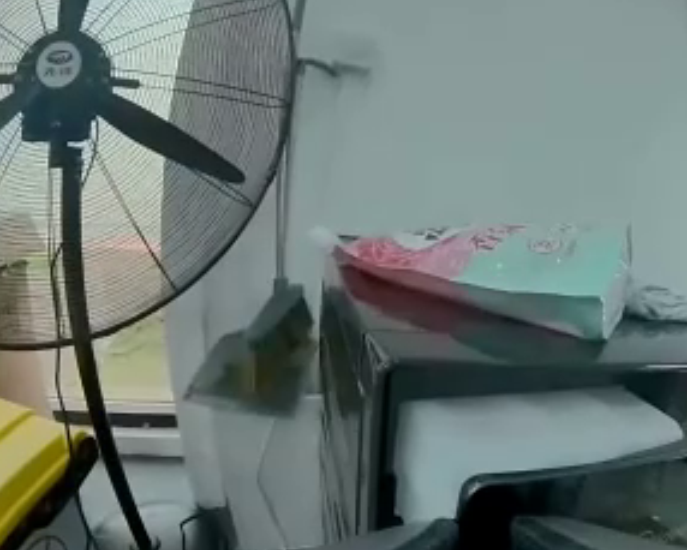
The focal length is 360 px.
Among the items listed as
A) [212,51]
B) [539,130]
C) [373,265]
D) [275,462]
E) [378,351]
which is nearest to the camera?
[378,351]

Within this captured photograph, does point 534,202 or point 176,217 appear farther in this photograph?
point 534,202

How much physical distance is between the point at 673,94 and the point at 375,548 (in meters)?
1.500

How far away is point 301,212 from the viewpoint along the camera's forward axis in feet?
2.794

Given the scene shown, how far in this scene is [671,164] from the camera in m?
0.925

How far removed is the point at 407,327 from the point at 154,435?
1322 mm

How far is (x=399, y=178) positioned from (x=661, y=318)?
0.668m

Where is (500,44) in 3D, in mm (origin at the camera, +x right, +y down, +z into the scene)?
(344, -596, 806)

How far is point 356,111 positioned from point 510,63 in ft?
1.342

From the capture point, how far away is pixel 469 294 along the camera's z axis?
0.789 feet

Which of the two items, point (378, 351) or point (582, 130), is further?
point (582, 130)

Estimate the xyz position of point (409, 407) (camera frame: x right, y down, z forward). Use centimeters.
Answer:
(2.8, 6.0, 15.8)

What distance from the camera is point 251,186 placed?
68.9 centimetres

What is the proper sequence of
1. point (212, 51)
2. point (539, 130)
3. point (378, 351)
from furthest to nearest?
point (539, 130) > point (212, 51) > point (378, 351)

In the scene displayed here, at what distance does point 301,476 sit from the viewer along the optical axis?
0.781m

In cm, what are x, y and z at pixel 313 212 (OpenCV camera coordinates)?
(-6.8, -13.9, 85.5)

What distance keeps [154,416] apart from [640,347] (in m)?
1.431

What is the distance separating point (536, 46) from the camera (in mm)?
813

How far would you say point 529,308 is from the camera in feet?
0.692

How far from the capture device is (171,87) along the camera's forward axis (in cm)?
62.0

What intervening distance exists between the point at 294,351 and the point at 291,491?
33.1cm

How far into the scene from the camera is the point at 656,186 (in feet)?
3.068

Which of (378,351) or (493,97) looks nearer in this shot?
(378,351)
